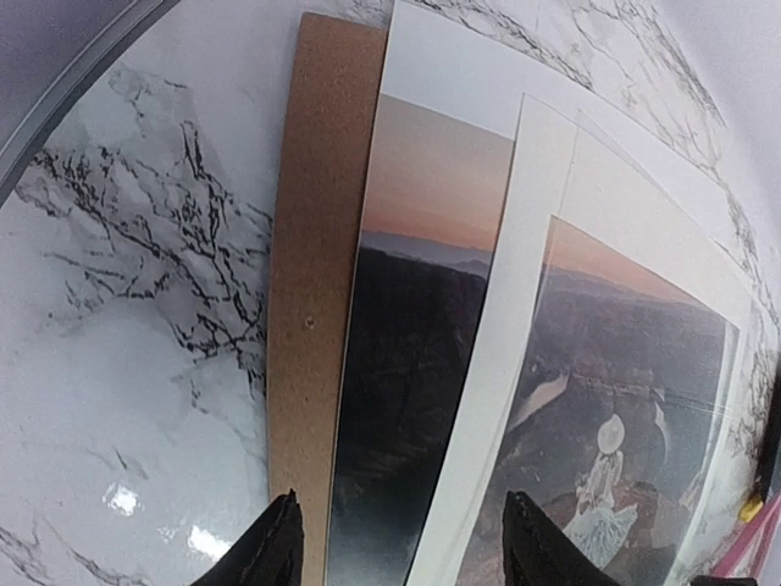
To line the gripper up with the plain brown backing board @ x=311, y=270, it should move 2.9 cm to the left and 4.2 cm up.
Projected onto the approach axis, the distance from the fingertips to the plain brown backing board @ x=311, y=270 comes to 6.1 cm.
In the photo, the white sheet @ x=494, y=368 is found to the right of the gripper.
Looking through the camera, the white sheet @ x=494, y=368 is about 16.0 cm away.
